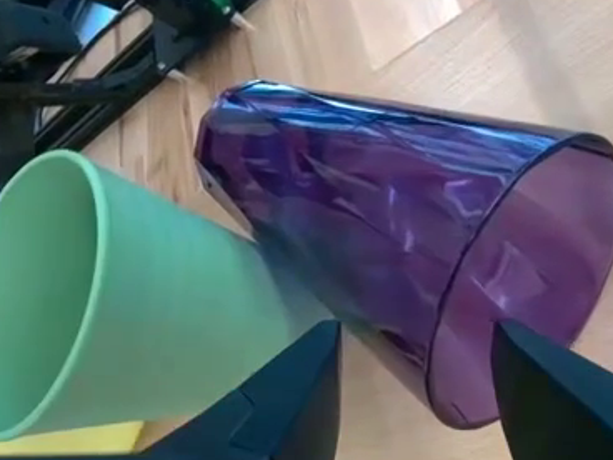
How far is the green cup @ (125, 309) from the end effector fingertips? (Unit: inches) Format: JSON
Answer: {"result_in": 3.3}
